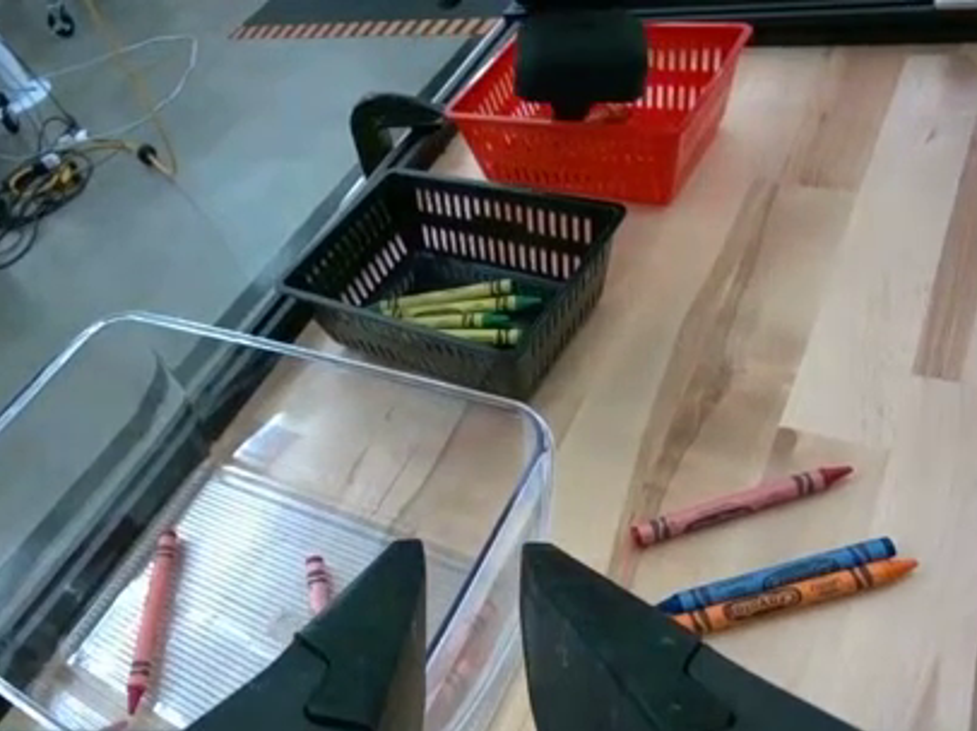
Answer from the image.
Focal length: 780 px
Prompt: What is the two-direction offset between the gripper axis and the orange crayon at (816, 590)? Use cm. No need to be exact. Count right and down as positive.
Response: [14, 10]

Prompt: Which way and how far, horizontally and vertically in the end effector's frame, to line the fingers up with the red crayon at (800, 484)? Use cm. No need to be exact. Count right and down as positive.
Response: [15, 7]

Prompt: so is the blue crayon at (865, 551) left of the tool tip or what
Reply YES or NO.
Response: NO

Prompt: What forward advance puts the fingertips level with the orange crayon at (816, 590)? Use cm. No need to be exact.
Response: 16

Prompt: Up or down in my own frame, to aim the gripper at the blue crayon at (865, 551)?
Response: down

